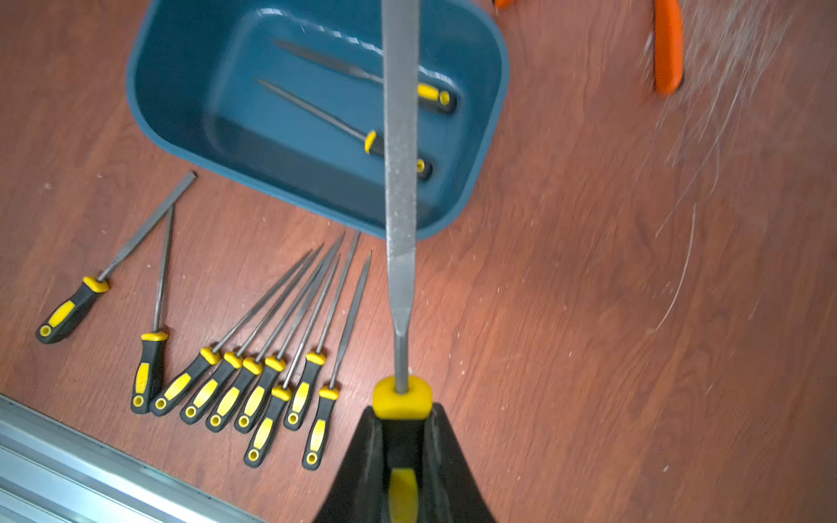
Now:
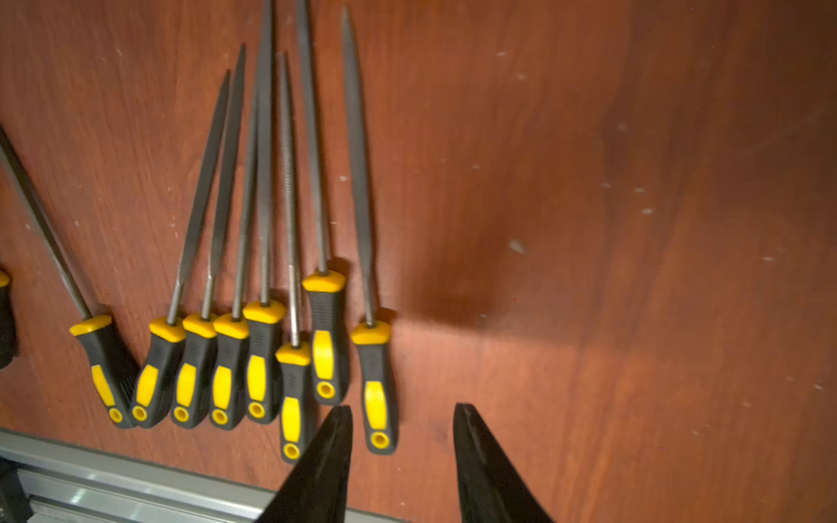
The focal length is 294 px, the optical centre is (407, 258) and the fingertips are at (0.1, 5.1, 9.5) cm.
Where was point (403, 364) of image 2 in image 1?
[338, 416]
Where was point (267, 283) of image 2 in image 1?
[284, 348]
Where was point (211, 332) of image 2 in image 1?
[239, 365]
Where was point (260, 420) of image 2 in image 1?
[241, 429]
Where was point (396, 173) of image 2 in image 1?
[368, 319]
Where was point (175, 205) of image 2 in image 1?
[251, 291]
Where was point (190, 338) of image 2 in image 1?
[223, 364]
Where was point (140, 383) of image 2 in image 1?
[174, 383]
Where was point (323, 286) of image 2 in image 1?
[316, 360]
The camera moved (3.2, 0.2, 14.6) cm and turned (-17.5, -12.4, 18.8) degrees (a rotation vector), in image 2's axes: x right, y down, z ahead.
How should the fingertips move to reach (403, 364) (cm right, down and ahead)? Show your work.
Same point in image 1: (338, 416)
Lens distortion: small, but non-square pixels can throw off triangulation
Depth by eye ~ 14.2 cm
Right of the camera ~ -0.2 cm
Down from the camera ~ 4.8 cm
From the fingertips = (right, down, depth) - fingertips = (-0.2, 4.8, 14.2) - (0.1, 5.1, 9.5) = (-0.3, -0.3, 4.7) cm
If I closed now, would that point be between the fingertips? no
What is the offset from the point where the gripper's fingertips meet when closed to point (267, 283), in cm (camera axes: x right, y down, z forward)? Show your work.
Same point in image 1: (284, 348)
Lens distortion: small
With the camera's turn undone = (284, 348) rotated by (17.5, 12.4, -18.8) degrees = (375, 275)
Disparity in x = 375 - 267 = 108 px
Pixels from centre = 375 - 407 = -32 px
Depth = (focal length * move right - pixels from centre * move ahead) / disparity = (294 * 3.2 - (-32) * 14.6) / 108 = (940.8 - (-467.2)) / 108 = 1408 / 108 = 13.0 cm
Right of the camera = (x - centre x) * depth / focal length = (267 - 407) * 13.0 / 294 = -6.2 cm
Down from the camera = (y - centre y) * depth / focal length = (283 - 258) * 13.0 / 294 = 1.1 cm
From the fingertips = (right, down, depth) - fingertips = (-6.2, 1.1, 13.0) - (0.1, 5.1, 9.5) = (-6.3, -4.0, 3.5) cm
If I closed now, would that point be between the fingertips? no
